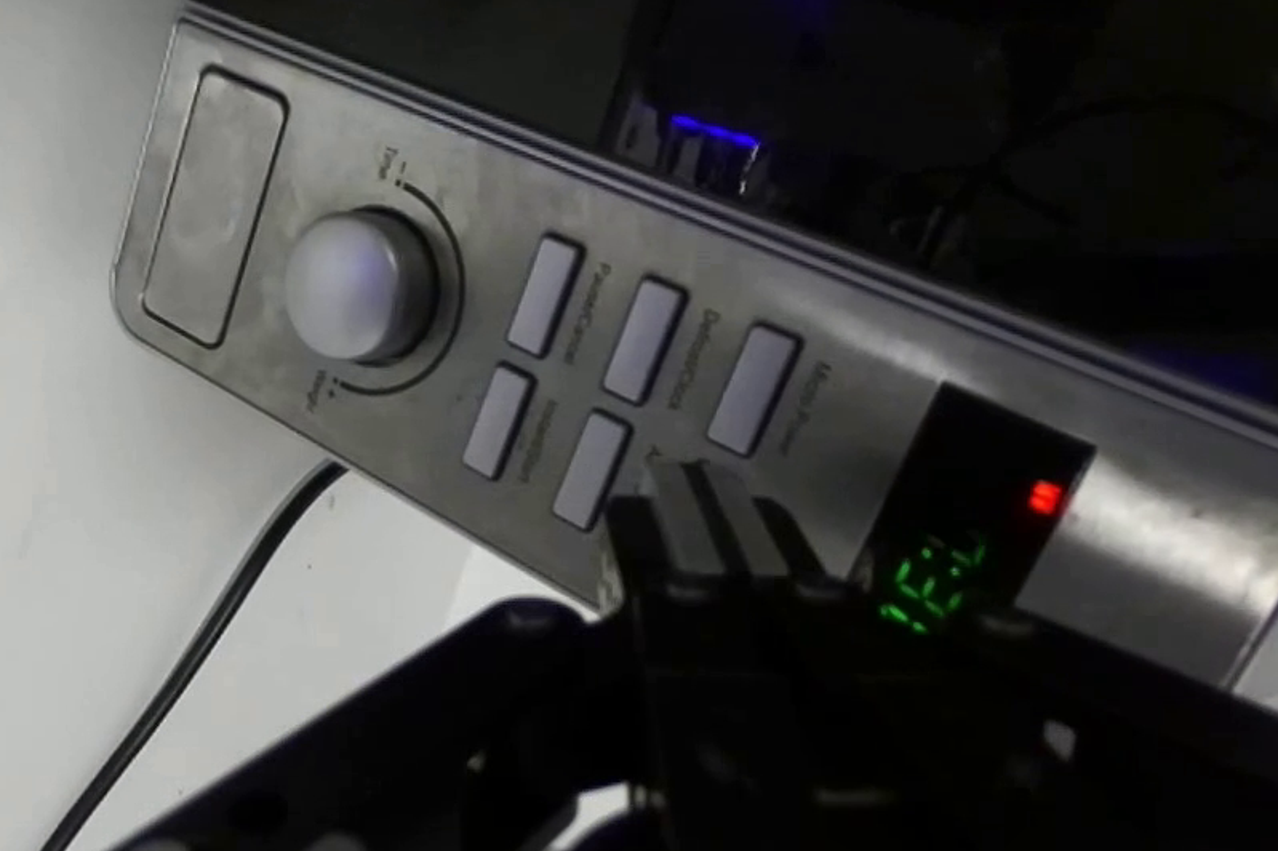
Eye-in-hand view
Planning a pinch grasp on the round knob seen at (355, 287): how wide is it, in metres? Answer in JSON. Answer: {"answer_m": 0.031}
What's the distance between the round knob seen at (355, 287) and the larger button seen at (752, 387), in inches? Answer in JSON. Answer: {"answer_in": 3.1}
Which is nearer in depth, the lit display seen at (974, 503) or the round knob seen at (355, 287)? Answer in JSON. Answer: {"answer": "lit display"}
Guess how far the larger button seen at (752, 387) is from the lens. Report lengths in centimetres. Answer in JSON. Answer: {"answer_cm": 19.0}
